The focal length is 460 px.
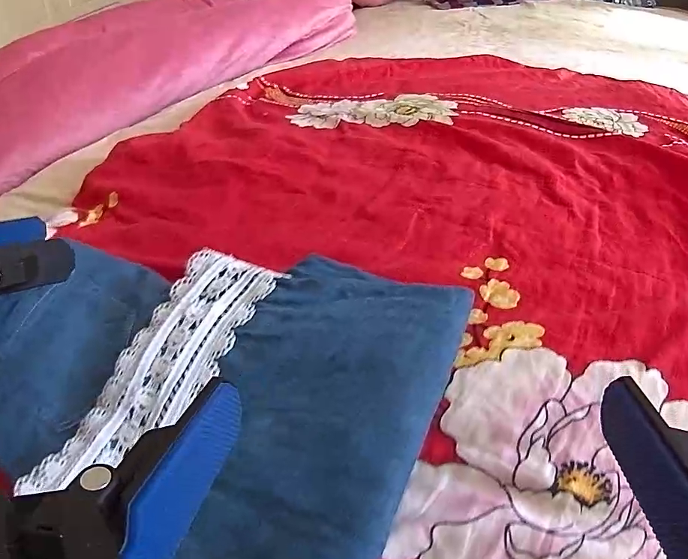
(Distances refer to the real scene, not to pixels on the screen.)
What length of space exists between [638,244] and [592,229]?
37mm

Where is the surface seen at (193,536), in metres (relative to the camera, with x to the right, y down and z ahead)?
(-0.071, 0.114, 0.177)

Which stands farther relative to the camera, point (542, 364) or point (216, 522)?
point (542, 364)

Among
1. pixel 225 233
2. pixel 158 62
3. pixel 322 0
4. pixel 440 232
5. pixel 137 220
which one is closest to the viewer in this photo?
pixel 440 232

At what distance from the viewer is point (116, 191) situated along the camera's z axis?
46.4cm

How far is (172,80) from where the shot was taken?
29.74 inches

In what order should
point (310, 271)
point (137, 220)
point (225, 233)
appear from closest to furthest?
1. point (310, 271)
2. point (225, 233)
3. point (137, 220)

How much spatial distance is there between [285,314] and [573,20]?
1176 millimetres

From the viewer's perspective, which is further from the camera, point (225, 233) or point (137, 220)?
point (137, 220)

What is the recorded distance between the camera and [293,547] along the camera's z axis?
168 millimetres

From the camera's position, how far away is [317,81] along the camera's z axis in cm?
64.5

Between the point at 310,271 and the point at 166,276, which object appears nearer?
the point at 310,271

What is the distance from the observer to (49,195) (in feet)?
1.82

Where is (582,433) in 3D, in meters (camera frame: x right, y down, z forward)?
(0.106, 0.072, 0.183)

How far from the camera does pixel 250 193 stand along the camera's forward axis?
1.320ft

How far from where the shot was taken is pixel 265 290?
257 millimetres

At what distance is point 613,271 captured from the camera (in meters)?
0.27

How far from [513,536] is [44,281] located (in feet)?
0.72

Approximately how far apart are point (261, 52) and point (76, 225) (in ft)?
1.88

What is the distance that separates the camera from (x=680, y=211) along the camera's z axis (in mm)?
292

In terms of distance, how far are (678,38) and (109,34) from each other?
4.236 ft

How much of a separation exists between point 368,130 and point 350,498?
0.39 metres

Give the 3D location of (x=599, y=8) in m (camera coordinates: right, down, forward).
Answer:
(0.779, -0.867, 1.117)
